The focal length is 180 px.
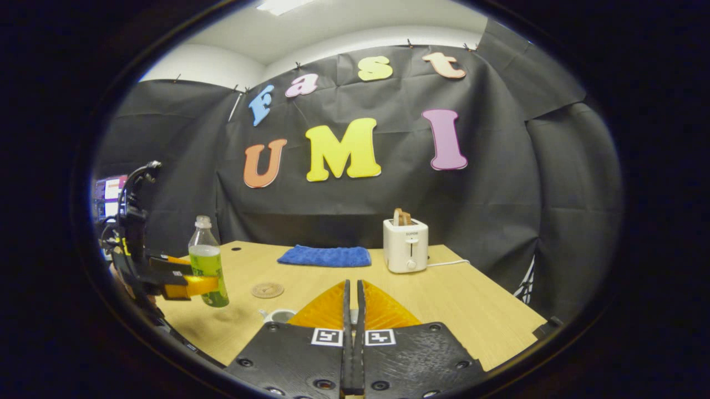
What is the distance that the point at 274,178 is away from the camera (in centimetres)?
85.8

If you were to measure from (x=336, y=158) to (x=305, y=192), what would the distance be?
0.227 metres

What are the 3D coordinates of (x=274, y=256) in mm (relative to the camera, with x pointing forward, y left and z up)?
(660, 349, -252)

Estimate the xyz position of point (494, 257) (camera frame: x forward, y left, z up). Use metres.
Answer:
(0.564, -0.596, -0.262)

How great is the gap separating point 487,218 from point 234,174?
1406 mm

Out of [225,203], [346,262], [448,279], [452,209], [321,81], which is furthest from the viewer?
[225,203]

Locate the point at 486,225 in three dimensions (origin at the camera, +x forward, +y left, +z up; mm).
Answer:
(585, -533, -101)

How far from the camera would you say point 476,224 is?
605 millimetres

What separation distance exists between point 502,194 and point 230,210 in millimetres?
1492

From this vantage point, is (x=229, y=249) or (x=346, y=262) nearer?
(x=346, y=262)

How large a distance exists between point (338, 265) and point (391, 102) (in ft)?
2.727

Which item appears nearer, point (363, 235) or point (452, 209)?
point (452, 209)

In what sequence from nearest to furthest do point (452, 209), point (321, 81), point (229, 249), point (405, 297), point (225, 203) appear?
point (405, 297)
point (452, 209)
point (229, 249)
point (321, 81)
point (225, 203)

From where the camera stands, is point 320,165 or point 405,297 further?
point 320,165

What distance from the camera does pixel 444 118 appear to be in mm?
585

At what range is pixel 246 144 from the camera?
3.116 ft

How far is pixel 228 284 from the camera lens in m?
0.371

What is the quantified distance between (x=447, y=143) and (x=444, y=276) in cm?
54.3

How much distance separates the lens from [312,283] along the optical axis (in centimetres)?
45.2

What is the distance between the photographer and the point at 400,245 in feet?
1.583

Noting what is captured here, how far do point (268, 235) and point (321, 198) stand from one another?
40.4cm

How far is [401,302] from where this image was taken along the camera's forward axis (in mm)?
334

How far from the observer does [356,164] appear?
748mm
